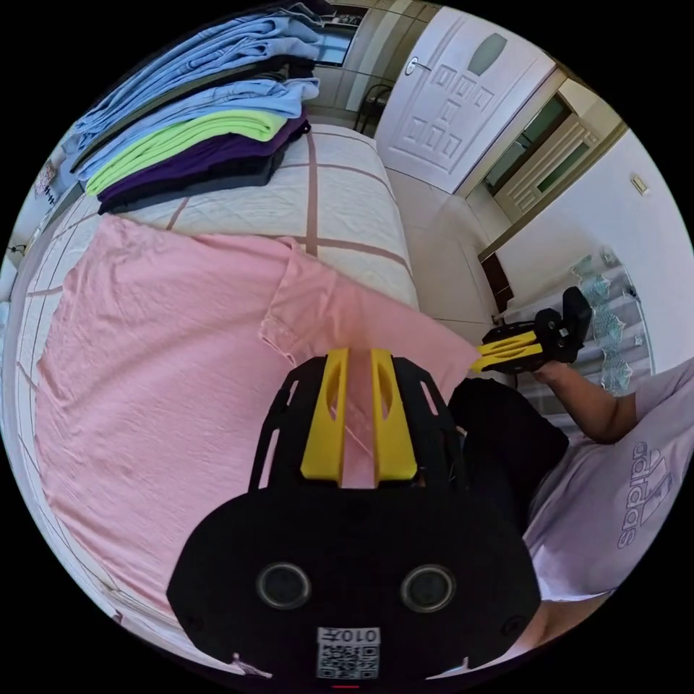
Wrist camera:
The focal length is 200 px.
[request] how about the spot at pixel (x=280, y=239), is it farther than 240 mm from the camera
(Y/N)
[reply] N
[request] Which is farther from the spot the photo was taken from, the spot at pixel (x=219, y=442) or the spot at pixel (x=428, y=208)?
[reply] the spot at pixel (x=428, y=208)
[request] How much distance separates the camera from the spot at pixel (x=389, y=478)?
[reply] 60 mm
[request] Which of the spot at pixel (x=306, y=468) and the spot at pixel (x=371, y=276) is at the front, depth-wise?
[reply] the spot at pixel (x=306, y=468)
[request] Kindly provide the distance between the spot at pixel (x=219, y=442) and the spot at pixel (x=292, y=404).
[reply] 93 mm
